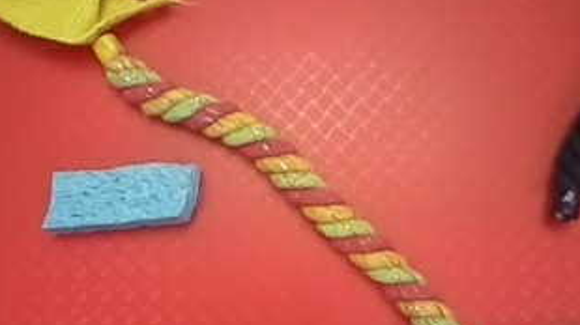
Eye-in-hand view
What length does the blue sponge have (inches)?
2.7 inches.

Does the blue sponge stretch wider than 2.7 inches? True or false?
False.

